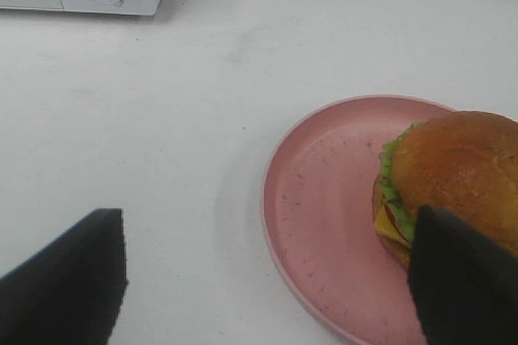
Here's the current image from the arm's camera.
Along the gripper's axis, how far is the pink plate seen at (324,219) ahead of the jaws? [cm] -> 23.1
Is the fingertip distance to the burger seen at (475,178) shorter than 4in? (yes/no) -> No
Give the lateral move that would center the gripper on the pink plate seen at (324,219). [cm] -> 4.7 right
